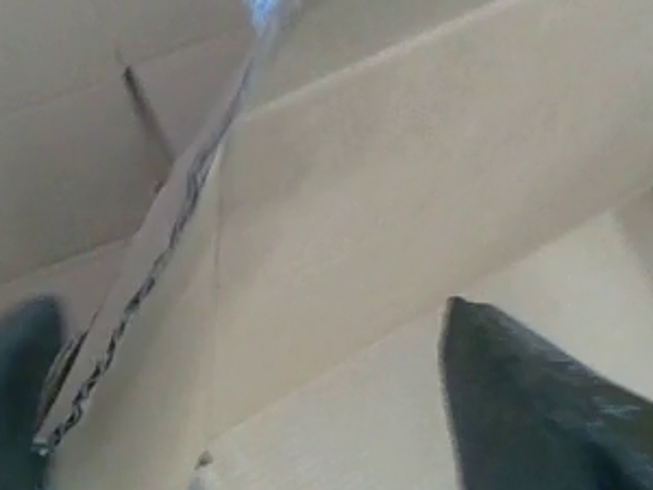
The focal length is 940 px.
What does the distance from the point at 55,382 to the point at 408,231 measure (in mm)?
122

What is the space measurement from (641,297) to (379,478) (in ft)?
0.48

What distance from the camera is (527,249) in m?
0.35

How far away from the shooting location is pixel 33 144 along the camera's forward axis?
344 mm

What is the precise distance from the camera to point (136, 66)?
0.36m

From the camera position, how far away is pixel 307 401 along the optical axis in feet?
1.26

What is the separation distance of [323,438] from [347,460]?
13 mm

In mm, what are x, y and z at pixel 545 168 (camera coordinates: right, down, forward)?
(61, -22, 266)

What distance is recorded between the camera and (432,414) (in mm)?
404

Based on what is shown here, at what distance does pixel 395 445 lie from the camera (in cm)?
39.4

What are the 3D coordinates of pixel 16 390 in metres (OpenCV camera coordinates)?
(-0.040, 0.019, 0.119)

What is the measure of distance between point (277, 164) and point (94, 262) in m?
0.20

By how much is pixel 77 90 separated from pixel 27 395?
24.9 centimetres

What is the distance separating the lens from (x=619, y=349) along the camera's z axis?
42.6 cm

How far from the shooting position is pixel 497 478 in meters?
0.12

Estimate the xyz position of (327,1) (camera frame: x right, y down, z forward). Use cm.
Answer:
(0.0, -3.2, 12.1)

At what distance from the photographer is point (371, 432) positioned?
15.41 inches
